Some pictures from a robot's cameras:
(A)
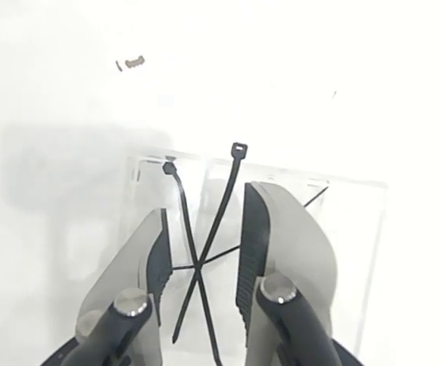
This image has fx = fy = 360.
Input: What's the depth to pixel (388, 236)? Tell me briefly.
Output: Somewhere near 17.4 centimeters.
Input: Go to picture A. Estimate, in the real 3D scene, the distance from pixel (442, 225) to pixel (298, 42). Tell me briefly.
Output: approx 11.3 centimeters
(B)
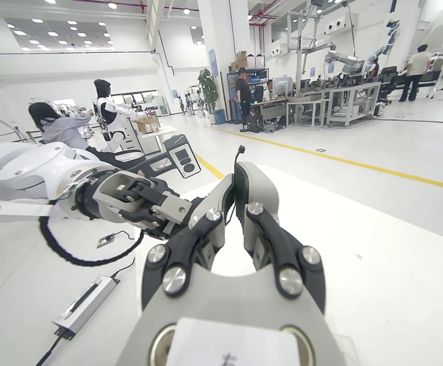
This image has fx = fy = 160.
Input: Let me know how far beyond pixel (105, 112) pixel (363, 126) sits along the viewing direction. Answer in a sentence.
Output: That's about 84.8 centimeters.
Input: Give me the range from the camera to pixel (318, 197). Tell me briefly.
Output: About 49.8 centimeters.
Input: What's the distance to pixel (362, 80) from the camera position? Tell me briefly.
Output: Estimated at 315.0 centimeters.
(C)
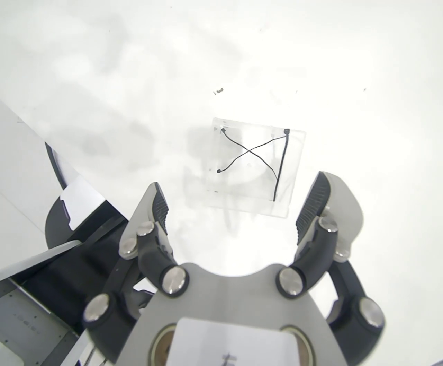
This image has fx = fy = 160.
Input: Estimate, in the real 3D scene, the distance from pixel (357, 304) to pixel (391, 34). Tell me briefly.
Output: 25.7 centimeters
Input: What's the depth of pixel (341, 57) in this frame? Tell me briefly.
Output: 17.2 centimeters or so.
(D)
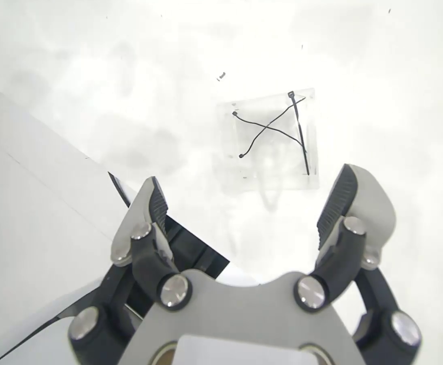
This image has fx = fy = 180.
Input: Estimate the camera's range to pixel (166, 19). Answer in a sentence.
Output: That's 20.2 centimeters.
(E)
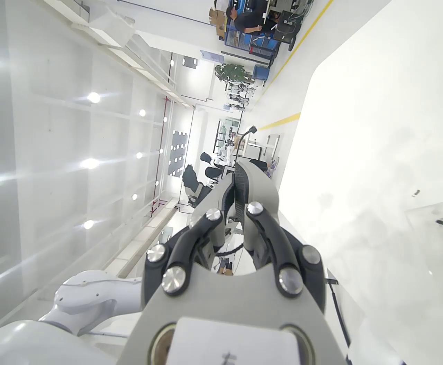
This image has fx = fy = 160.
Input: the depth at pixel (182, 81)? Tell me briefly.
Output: Somewhere near 663.4 centimeters.
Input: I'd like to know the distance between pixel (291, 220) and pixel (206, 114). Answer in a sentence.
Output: I get 709.6 centimeters.
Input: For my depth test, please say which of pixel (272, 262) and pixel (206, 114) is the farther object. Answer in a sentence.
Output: That would be pixel (206, 114).
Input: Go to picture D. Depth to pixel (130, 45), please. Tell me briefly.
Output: 22.8 centimeters or so.
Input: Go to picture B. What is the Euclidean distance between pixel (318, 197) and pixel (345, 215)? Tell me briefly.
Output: Straight line: 9.2 centimeters.
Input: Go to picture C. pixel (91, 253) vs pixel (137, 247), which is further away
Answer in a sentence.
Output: Pixel (91, 253) is deeper.
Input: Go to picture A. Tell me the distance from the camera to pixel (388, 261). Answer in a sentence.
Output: That's 17.4 centimeters.
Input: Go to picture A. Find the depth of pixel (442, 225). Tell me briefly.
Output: Around 17.8 centimeters.
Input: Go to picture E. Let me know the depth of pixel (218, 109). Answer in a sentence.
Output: It's roughly 689.6 centimeters from the lens.
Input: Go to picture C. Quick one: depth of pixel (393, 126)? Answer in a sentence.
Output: Its depth is about 18.3 centimeters.
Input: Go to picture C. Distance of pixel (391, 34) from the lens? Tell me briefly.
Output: Depth: 16.6 centimeters.
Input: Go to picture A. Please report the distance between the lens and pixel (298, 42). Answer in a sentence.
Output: That's 16.3 centimeters.
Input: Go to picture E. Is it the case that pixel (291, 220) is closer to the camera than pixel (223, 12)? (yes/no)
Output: yes
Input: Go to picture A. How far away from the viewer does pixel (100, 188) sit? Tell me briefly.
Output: 15.2 centimeters.
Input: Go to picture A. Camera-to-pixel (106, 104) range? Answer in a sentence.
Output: The depth is 15.1 centimeters.
